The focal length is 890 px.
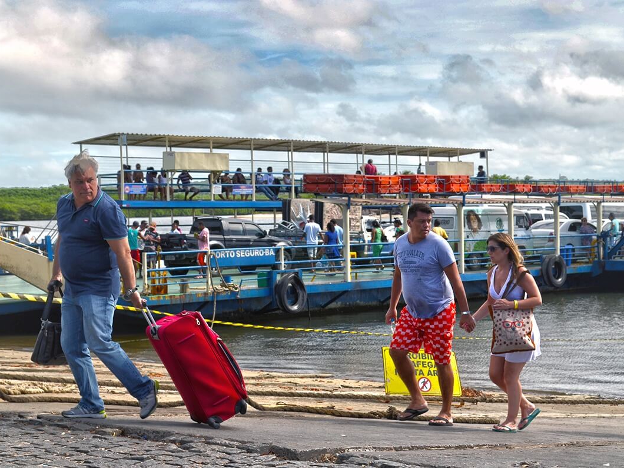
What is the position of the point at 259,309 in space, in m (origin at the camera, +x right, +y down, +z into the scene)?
(-1.30, 1.86, 21.82)

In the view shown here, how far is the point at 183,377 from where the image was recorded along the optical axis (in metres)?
5.65

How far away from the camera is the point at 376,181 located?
75.2 ft

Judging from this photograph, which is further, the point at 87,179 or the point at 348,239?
the point at 348,239

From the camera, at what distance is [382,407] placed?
7769 millimetres

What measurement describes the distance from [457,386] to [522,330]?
214 cm

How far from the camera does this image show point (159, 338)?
5619 millimetres

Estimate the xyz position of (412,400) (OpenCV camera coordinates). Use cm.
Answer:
(77, 127, 680)

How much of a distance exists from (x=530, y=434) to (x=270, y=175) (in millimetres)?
28479

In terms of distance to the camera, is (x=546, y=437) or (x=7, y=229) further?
(x=7, y=229)

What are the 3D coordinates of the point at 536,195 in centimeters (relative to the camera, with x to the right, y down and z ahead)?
(705, -122, 2786)

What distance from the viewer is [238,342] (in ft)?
59.2

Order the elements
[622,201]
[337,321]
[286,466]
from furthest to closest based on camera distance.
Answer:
1. [622,201]
2. [337,321]
3. [286,466]

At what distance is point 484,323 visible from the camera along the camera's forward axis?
20608 millimetres

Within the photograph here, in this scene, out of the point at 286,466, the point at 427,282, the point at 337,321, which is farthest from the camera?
the point at 337,321

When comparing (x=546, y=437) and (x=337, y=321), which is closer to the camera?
(x=546, y=437)

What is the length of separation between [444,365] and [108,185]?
2493cm

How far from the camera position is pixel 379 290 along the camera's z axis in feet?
80.5

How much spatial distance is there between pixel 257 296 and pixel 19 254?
5618 mm

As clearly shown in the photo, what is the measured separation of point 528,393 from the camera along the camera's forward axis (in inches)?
428

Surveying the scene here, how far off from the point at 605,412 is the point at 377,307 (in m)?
16.1

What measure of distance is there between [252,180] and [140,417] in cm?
2683

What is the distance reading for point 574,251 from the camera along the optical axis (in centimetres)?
3106
